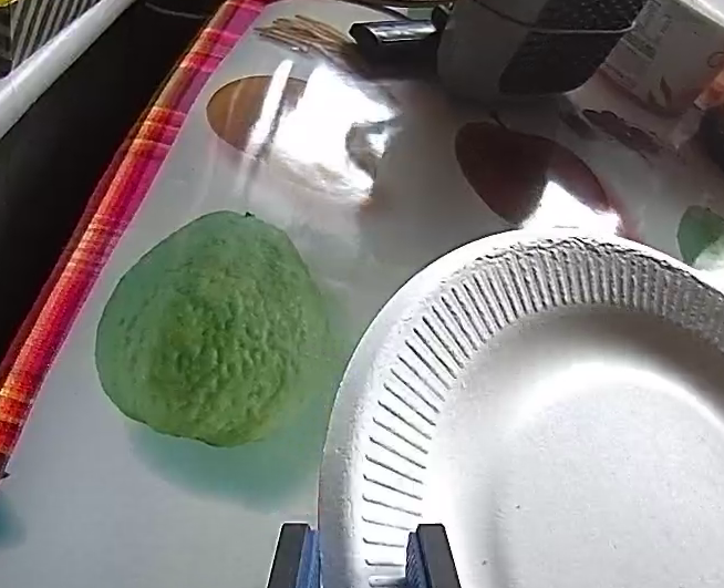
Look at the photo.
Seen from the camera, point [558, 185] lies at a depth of 31.9 centimetres.
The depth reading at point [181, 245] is 22.9 centimetres.
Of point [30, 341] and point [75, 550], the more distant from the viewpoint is point [30, 341].
